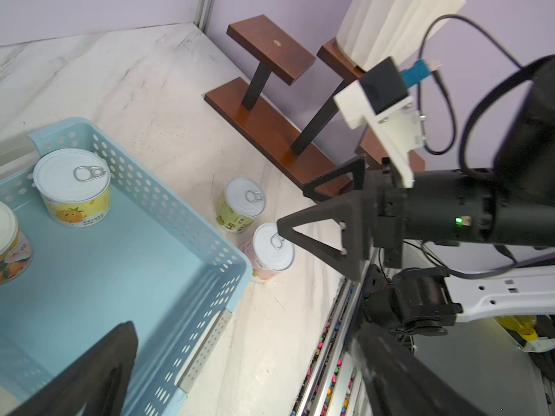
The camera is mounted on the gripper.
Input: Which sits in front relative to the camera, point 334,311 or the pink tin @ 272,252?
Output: The pink tin @ 272,252
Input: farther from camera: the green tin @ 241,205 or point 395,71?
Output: The green tin @ 241,205
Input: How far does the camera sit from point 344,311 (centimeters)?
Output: Around 45.8 centimeters
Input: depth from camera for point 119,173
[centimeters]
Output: Around 30.7 centimeters
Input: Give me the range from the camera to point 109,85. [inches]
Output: Around 16.1 inches
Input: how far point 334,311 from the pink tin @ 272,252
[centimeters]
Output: Around 18.2 centimeters
